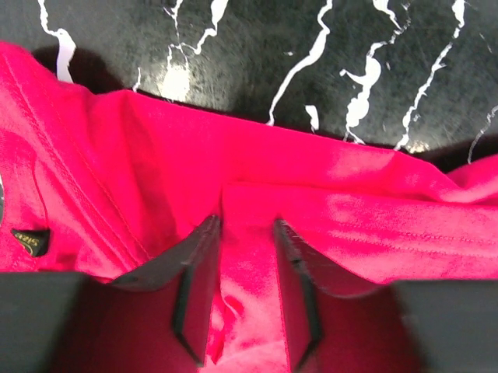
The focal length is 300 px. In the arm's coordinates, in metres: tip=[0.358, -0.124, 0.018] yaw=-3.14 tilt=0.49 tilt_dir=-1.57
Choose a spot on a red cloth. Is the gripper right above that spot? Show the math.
Red cloth: pixel (120, 171)
Spot straight below the gripper: (246, 228)
Offset right in the image ≈ -0.058 m
Offset up in the image ≈ 0.029 m
Image right, in the arm's axes = (cos(yaw), sin(yaw)) = (cos(-3.14), sin(-3.14)) = (-1.000, -0.002)
Image up, in the arm's axes = (-sin(yaw), cos(yaw)) = (0.002, -1.000)
Move = offset right * image right + offset up * image up = -0.058 * (-1.000, -0.002) + 0.029 * (0.002, -1.000) = (0.058, -0.029) m
Goal = tip + move = (0.358, -0.124) + (0.058, -0.029) = (0.416, -0.153) m
Length of the move = sqrt(0.058^2 + (-0.029)^2) = 0.065 m
Lined up (within 0.02 m)? 0.065 >= 0.02, so no
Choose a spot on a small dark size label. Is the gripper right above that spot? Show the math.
Small dark size label: pixel (33, 241)
Spot straight below the gripper: (246, 228)
Offset right in the image ≈ -0.108 m
Offset up in the image ≈ -0.010 m
Image right, in the arm's axes = (cos(yaw), sin(yaw)) = (cos(-3.14), sin(-3.14)) = (-1.000, -0.002)
Image up, in the arm's axes = (-sin(yaw), cos(yaw)) = (0.002, -1.000)
Move = offset right * image right + offset up * image up = -0.108 * (-1.000, -0.002) + (-0.010) * (0.002, -1.000) = (0.108, 0.010) m
Goal = tip + move = (0.358, -0.124) + (0.108, 0.010) = (0.466, -0.114) m
Length of the move = sqrt(0.108^2 + 0.010^2) = 0.108 m
Lined up (within 0.02 m)? 0.108 >= 0.02, so no
